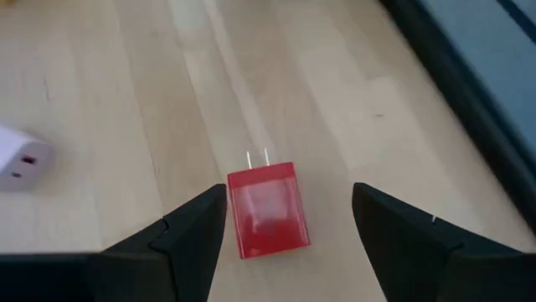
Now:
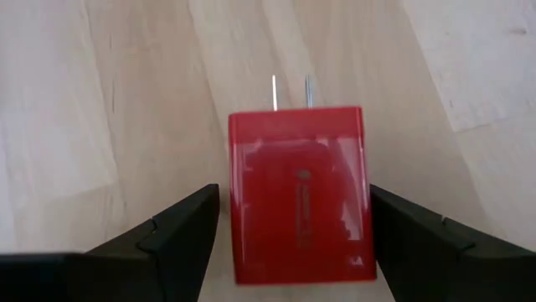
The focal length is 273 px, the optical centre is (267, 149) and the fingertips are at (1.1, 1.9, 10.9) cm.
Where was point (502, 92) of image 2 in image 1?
[372, 149]
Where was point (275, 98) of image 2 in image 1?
[249, 161]
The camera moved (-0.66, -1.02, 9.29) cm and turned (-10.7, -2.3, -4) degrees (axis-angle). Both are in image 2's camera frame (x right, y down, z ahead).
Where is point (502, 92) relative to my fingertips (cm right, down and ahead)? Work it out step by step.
In image 1: (372, 149)
Lens distortion: small
Corrected for the turn = (372, 149) rotated by (10.7, 2.3, 4) degrees = (388, 105)
Parallax in x = 388 - 502 = -114 px
Pixels from centre = 388 - 267 = 121 px
Depth = (focal length × move right - pixels from centre × move ahead) / parallax = (273 × (-0.66) - 121 × 9.29) / (-114) = (-180.18 - 1124.09) / (-114) = -1304.27 / (-114) = 11.4 cm
Right of the camera ≈ 10.0 cm
Down from the camera ≈ -2.4 cm
Offset = (right, down, depth) - fingertips = (10.0, -2.4, 11.4) - (1.1, 1.9, 10.9) = (8.9, -4.3, 0.5) cm
If I closed now, would that point be between the fingertips? no
